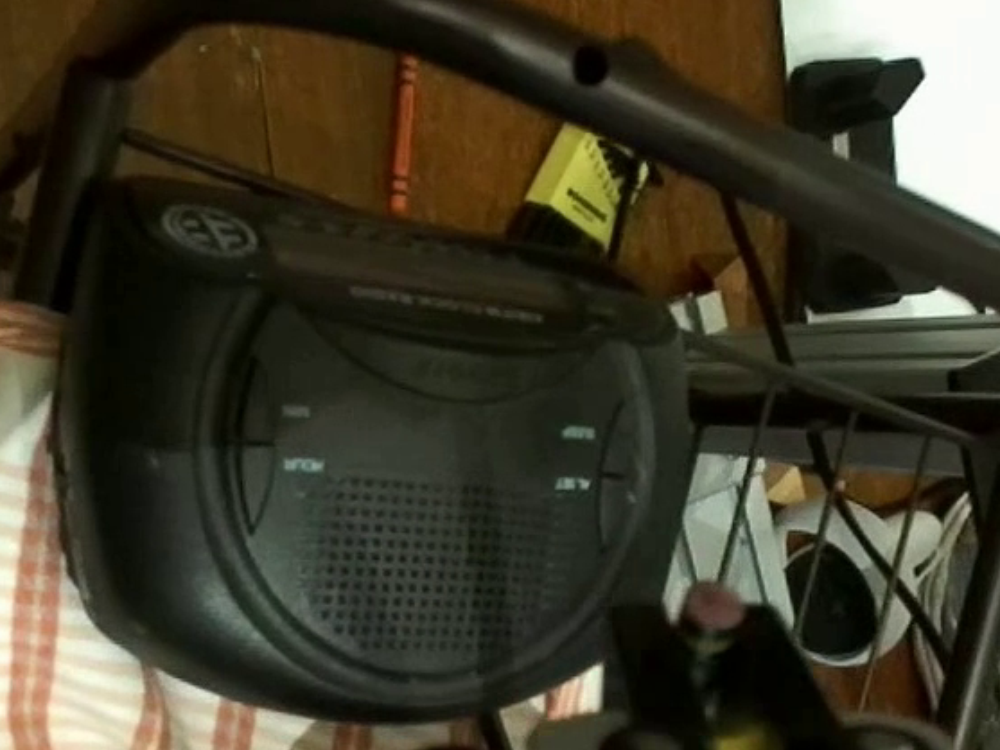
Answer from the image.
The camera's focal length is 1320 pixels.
the black clock radio at x=372, y=399 width: 13.6cm.
